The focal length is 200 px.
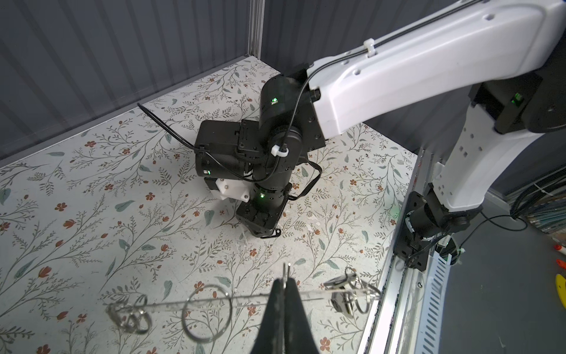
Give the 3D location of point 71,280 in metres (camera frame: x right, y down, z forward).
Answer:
(-0.332, 0.152, 0.310)

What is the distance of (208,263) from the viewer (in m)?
0.361

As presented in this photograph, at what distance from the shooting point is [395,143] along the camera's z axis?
2.176 ft

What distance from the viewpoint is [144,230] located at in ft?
1.213

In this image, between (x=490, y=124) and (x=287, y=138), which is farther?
(x=490, y=124)

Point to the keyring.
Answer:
(214, 301)

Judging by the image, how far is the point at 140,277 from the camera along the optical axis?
331 mm

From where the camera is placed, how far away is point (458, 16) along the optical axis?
17.2 cm

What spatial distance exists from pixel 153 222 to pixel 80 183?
0.551ft

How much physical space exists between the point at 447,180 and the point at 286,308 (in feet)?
1.308

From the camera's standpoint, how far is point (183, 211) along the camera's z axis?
405mm

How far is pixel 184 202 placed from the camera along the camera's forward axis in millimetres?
415

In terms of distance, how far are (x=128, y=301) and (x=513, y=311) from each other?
744mm

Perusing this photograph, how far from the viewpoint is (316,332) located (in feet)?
1.102

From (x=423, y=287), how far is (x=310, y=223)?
259 millimetres

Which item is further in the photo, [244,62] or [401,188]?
[244,62]

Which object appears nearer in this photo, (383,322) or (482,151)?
(482,151)

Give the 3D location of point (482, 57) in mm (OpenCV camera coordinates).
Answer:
(167, -93, 166)
